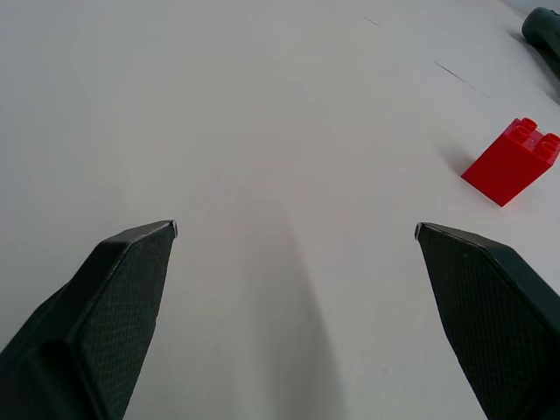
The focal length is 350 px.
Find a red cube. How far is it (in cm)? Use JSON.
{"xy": [513, 160], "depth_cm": 20.4}
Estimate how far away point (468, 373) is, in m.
0.073
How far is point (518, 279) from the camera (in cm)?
6.3
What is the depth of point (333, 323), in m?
0.137
